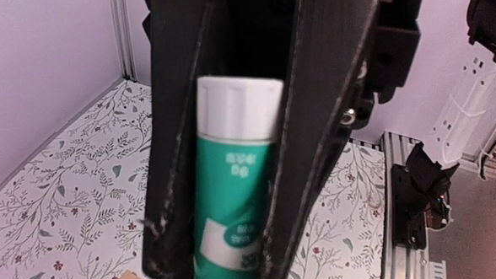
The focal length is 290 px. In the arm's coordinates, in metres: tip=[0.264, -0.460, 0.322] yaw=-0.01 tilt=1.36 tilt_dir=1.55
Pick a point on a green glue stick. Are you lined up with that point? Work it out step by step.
Green glue stick: pixel (238, 107)
Going straight down, the gripper lands at: (227, 261)
Error right in the image ≈ -0.001 m
Error up in the image ≈ 0.002 m
Image right, in the arm's axes = (cos(yaw), sin(yaw)) = (cos(-0.01), sin(-0.01)) = (1.000, -0.010)
Image up, in the arm's axes = (-sin(yaw), cos(yaw)) = (0.010, 1.000)
Move = error right × image right + error up × image up = -0.001 × (1.000, -0.010) + 0.002 × (0.010, 1.000) = (-0.001, 0.002) m
Target = tip + move = (0.264, -0.460) + (-0.001, 0.002) = (0.263, -0.458) m
Length of the move = √((-0.001)² + 0.002²) = 0.002 m
Lined up (within 0.02 m)? 0.002 < 0.02, so yes
